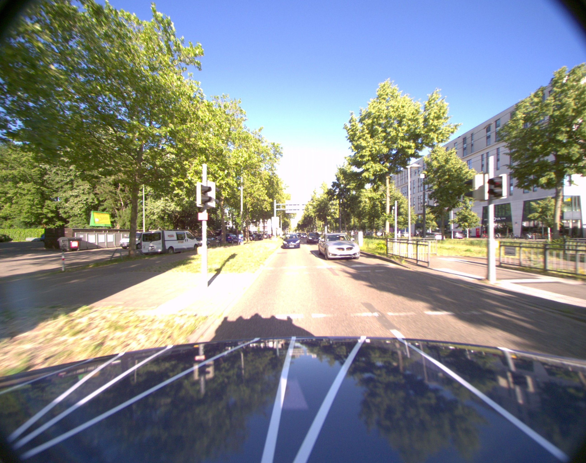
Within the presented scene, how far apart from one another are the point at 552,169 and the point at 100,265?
2806cm

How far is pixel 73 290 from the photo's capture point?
6.05 metres

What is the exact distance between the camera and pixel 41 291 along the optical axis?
236 inches

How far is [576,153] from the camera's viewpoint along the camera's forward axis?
485 inches

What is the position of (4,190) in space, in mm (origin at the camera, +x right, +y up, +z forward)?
(-40999, 6165, 29137)

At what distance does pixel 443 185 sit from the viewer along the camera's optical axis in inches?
934

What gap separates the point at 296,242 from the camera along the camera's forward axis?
69.3ft

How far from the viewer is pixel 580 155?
12303 millimetres

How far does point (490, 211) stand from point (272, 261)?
31.6 ft

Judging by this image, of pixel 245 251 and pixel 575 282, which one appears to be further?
pixel 245 251

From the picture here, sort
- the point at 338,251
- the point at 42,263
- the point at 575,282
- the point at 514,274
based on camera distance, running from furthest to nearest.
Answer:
the point at 42,263 → the point at 338,251 → the point at 514,274 → the point at 575,282

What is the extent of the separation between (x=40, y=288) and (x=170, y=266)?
3.99 metres

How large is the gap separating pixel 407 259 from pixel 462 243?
14.7 m

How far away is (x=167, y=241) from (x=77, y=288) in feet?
30.5

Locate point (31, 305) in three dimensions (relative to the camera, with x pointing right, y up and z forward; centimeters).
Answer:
(-610, -166, 478)

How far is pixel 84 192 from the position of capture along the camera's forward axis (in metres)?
32.1

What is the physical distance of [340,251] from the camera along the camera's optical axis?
11798mm

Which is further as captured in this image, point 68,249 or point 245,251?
point 68,249

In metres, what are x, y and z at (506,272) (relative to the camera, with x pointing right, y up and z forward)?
(7.63, -1.37, 7.38)

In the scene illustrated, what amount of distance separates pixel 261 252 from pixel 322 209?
19447 millimetres

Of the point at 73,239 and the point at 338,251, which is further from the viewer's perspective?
the point at 73,239

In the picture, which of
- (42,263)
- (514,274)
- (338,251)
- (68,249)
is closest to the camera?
(514,274)

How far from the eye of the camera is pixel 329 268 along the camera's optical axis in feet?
30.2
